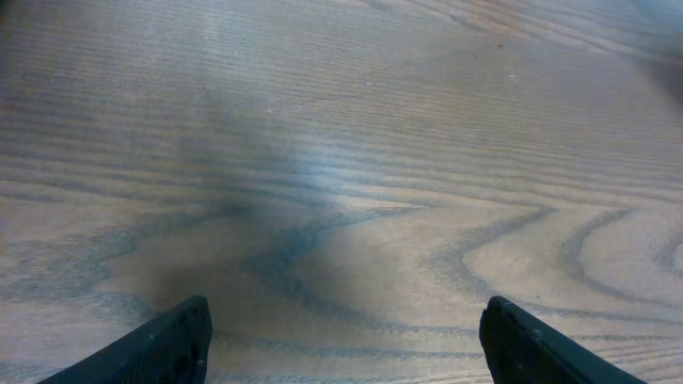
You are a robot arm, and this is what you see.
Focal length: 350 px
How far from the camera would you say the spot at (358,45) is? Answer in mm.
268 mm
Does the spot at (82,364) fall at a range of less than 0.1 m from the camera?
yes
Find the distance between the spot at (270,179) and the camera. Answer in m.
0.204 m
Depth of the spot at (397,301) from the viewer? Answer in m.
0.199 m
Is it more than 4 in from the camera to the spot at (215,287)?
yes
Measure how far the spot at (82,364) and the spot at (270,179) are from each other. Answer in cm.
14.9 cm
